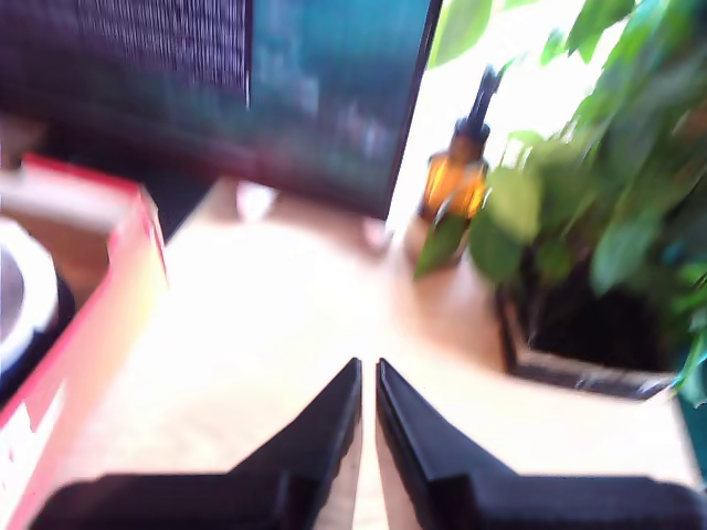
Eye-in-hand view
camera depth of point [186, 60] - 313 millimetres
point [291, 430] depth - 92 millimetres
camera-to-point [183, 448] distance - 345 millimetres
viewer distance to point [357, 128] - 314 millimetres
